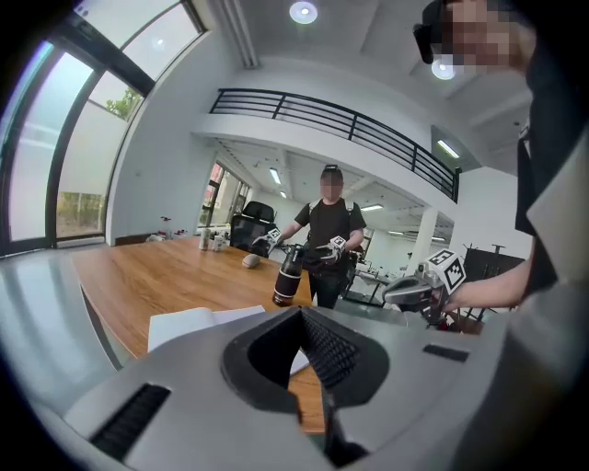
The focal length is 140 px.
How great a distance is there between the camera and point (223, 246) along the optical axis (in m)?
1.04

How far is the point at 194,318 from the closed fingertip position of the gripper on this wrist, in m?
0.38

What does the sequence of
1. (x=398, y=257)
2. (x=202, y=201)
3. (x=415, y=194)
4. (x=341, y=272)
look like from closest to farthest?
(x=341, y=272) → (x=415, y=194) → (x=202, y=201) → (x=398, y=257)

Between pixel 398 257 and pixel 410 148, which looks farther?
pixel 398 257

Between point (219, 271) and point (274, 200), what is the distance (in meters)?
5.48

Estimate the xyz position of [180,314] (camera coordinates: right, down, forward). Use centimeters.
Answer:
(-32.3, 21.1, 28.9)

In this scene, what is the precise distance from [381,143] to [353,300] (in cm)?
326.0

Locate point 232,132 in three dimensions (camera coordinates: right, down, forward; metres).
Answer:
(-1.223, -1.989, 2.094)

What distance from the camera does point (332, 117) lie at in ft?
7.21

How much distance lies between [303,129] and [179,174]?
268.4 cm

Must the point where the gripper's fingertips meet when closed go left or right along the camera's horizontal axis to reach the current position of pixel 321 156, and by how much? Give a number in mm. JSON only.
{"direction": "right", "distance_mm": 408}

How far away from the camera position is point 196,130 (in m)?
2.07

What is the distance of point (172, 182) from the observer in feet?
7.18

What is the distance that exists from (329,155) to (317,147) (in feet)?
0.82

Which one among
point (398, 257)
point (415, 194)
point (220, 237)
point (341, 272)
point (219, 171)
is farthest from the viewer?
point (398, 257)

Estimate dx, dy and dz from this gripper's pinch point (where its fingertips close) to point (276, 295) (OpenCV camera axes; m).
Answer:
(-0.092, 0.176, 0.415)

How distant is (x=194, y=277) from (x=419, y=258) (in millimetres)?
3410

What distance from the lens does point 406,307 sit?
25.9 centimetres

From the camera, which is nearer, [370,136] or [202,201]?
[370,136]

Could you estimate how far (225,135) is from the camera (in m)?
2.17

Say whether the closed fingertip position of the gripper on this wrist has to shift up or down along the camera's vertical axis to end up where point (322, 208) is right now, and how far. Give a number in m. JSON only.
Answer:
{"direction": "up", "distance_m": 0.306}

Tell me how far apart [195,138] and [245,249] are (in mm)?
3031

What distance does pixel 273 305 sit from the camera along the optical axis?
518mm

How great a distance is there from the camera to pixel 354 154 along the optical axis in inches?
83.13

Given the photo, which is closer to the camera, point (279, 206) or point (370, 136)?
point (370, 136)

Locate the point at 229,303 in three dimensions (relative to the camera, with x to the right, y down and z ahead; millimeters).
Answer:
(-243, 233, 442)

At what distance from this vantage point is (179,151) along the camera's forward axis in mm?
2053
